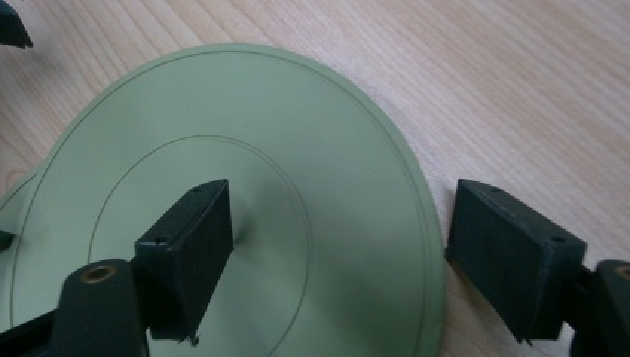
Q: Taking depth into account, what's the distance between pixel (190, 146) and pixel (369, 60)? Answer in cm. Digits only.
A: 7.6
Q: What's the straight distance from pixel (173, 176) over to pixel (421, 152)? Answer in cm. Digits only.
A: 9.0
Q: What is the distance between the camera and pixel (421, 152)? Answer in cm. Digits only.
A: 11.4
Q: Would you say pixel (626, 156) sits under 5 centimeters away from the camera? Write 1 for yes and 0 for no.
A: 0
Q: Between pixel (626, 156) and pixel (147, 127), how far is it? Answer in cm. Digits only.
A: 16.4
Q: what is distance of pixel (190, 146) to the camera
Answer in cm. Digits only.
A: 11.9
Q: What is the depth value of pixel (422, 164)? Answer in cm. Digits only.
A: 11.3
